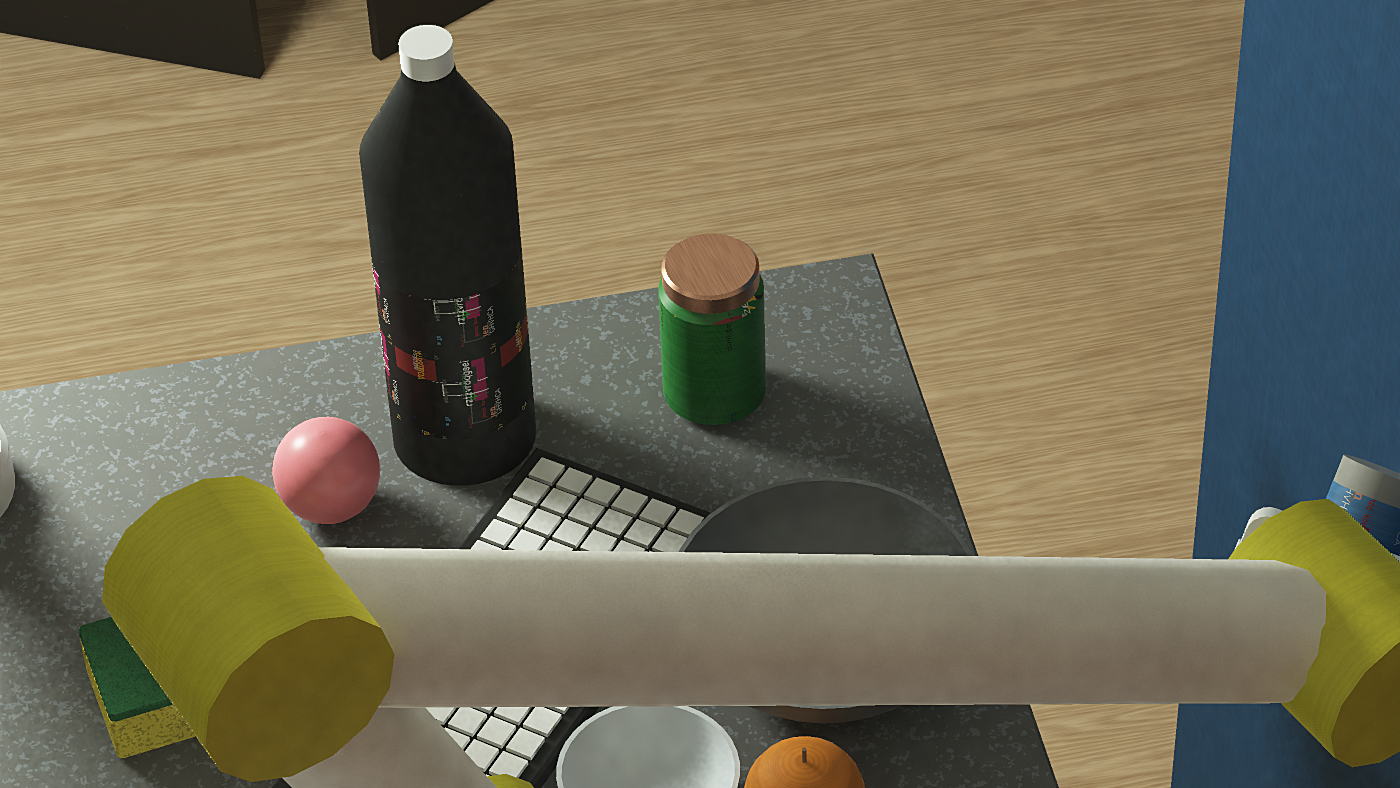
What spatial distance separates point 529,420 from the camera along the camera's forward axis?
2329 millimetres

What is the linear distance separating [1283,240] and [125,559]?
3.262 ft

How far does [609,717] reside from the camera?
2.155m

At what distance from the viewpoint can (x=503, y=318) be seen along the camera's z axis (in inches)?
88.46

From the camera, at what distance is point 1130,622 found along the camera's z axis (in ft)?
5.809

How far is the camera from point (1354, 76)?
7.203 ft

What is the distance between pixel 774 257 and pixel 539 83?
348 mm

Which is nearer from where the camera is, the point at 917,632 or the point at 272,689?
the point at 272,689

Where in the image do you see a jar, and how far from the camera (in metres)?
(712, 329), 2.291 metres

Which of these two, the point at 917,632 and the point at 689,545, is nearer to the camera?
the point at 917,632

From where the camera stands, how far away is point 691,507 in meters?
2.288

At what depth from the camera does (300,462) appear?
2264mm

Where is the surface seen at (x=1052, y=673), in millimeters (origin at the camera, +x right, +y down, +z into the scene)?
(161, 128, 1760)

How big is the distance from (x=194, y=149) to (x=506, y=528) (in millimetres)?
1573

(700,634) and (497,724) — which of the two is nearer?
(700,634)

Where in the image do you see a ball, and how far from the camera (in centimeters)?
[326, 470], 226.1 centimeters

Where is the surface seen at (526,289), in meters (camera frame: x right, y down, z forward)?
(-0.163, -0.098, 3.615)

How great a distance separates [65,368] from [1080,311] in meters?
0.942

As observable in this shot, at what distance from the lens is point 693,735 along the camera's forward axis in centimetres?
215.7
